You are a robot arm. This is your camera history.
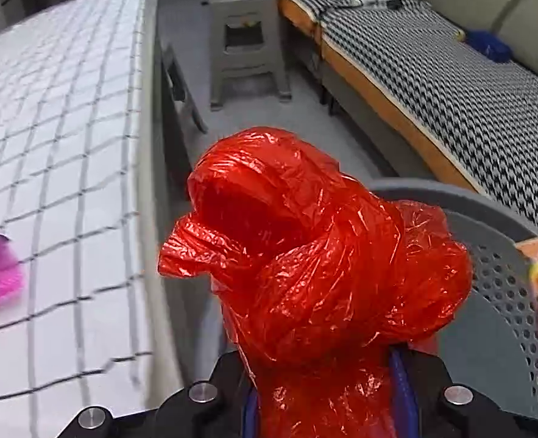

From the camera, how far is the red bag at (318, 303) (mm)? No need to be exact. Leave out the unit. 82
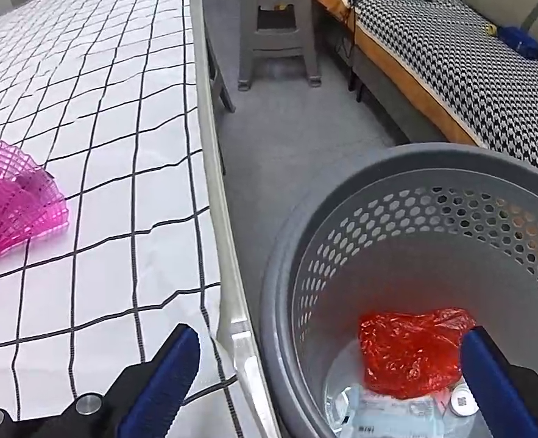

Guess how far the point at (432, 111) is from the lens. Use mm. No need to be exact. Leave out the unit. 876
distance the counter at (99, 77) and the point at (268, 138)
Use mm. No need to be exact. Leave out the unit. 1089
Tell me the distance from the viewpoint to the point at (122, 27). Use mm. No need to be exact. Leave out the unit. 415
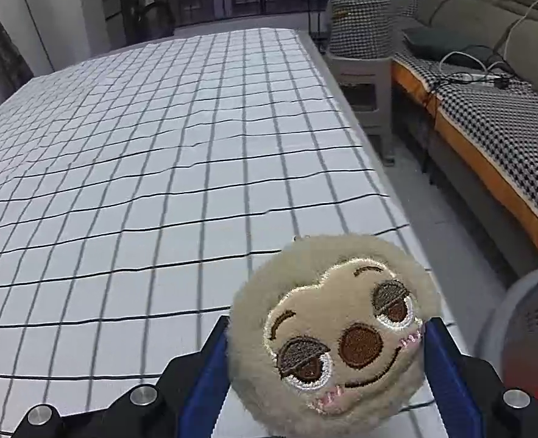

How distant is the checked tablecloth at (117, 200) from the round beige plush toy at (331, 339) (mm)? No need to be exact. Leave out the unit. 322
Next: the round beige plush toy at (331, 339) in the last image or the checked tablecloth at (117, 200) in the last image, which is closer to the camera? round beige plush toy
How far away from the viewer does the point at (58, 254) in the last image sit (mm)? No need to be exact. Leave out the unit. 310
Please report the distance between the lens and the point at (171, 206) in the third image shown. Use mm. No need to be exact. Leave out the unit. 342
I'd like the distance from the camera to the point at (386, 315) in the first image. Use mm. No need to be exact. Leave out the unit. 89
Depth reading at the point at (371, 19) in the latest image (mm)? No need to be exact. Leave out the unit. 1311
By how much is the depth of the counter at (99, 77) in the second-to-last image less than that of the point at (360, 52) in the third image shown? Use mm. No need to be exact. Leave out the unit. 1078
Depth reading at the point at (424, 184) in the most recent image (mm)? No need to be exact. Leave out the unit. 1524
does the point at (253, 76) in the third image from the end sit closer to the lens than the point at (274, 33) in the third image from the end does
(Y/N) N.
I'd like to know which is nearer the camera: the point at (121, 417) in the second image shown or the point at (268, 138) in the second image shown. point at (121, 417) in the second image shown
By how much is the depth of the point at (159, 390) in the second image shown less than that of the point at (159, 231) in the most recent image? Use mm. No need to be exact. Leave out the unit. 235
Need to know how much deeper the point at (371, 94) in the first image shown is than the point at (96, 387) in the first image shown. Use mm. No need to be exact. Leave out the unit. 832
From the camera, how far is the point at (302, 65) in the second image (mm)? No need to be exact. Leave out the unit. 1709
